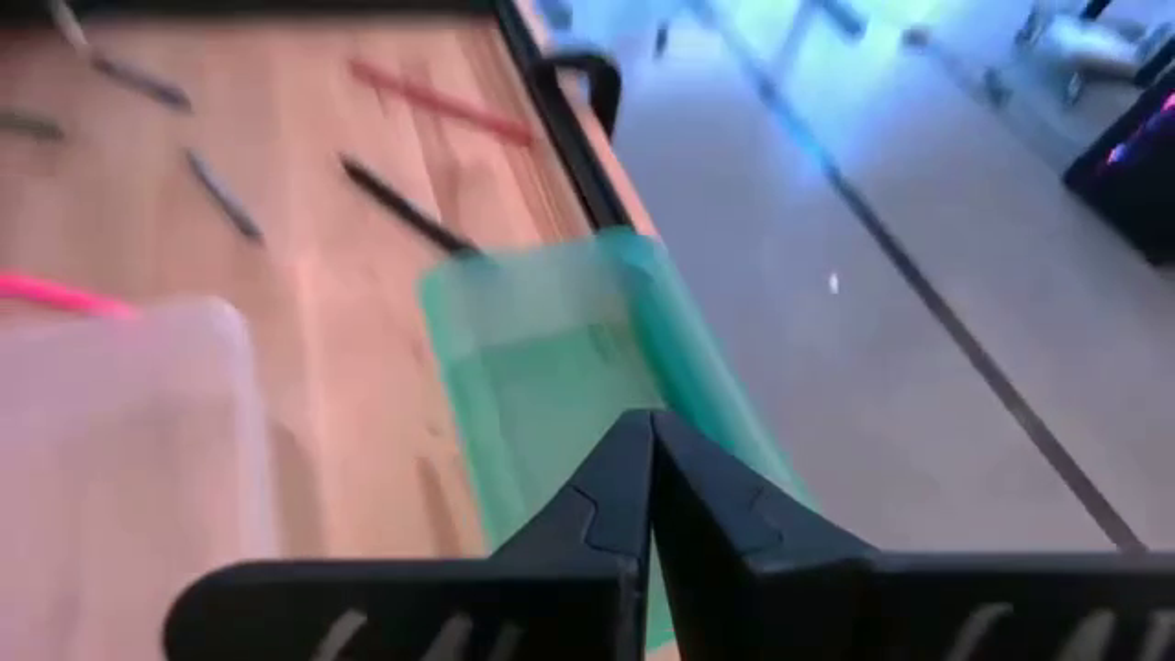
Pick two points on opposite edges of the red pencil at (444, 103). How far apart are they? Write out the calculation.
Real size: about 16.0 cm
Edge pixels: (349, 66), (533, 139)
Size in the image = sqrt((533 - 349)^2 + (139 - 66)^2) = 198 px
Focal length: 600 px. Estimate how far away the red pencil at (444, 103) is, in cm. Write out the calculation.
Distance = focal length * real size / size in the image = 600 * 16.0 / 198 = 48.5 cm
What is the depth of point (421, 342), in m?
0.332
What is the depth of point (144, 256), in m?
0.332
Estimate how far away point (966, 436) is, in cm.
148.6
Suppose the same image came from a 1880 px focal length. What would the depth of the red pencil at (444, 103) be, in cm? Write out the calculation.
Distance = focal length * real size / size in the image = 1880 * 16.0 / 198 = 151.9 cm
